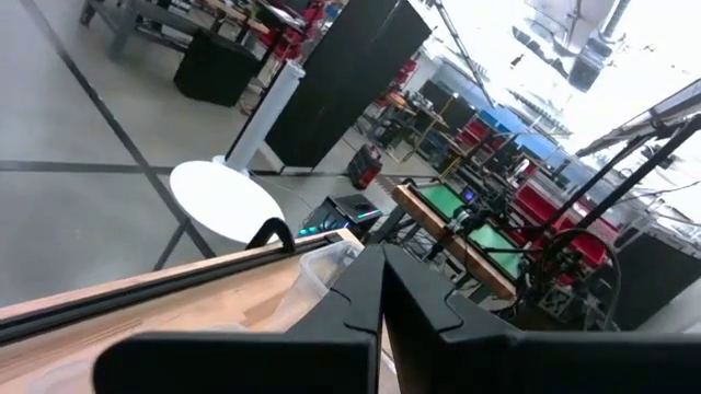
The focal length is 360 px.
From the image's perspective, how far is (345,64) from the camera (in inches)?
121.50

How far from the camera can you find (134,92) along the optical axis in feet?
9.288

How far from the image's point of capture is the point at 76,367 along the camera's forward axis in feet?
1.236

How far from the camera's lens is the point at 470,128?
5524mm

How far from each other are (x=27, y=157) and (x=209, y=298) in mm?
1814

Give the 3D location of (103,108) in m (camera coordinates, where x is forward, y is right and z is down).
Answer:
(2.403, -1.705, -0.624)

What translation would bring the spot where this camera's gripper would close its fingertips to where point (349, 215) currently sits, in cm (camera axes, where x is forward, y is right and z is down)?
(195.8, -2.7, 6.8)

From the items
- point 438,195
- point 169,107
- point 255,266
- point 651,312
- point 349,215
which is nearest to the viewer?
point 255,266

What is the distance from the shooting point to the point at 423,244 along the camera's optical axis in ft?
10.740

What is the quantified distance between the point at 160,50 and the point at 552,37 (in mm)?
4982

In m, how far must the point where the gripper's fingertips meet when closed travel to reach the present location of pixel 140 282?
0.491

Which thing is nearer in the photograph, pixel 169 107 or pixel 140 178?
pixel 140 178

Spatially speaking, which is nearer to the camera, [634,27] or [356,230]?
[356,230]

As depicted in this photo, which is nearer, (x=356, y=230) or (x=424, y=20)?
(x=356, y=230)

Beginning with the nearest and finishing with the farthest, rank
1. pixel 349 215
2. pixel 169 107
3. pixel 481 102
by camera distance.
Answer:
pixel 349 215 → pixel 169 107 → pixel 481 102

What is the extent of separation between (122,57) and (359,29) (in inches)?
84.74

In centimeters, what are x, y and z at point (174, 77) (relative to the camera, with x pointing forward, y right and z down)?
(344.9, -174.3, -120.4)

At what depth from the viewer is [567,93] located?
479.5cm

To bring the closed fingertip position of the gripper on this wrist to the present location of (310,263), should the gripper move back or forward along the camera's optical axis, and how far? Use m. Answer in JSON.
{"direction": "forward", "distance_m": 0.426}

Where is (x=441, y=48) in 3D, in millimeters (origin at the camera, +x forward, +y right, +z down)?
(5575, 1407, -2391)

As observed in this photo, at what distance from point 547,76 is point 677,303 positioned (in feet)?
10.371

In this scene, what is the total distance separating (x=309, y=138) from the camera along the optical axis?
11.149ft

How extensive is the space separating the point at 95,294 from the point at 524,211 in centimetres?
384.4

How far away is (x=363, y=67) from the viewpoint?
3.136 m

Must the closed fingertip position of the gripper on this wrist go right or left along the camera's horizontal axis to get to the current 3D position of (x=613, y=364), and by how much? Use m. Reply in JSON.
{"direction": "right", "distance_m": 0.017}

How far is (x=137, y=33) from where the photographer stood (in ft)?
10.762

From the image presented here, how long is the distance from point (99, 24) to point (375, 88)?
8.960ft
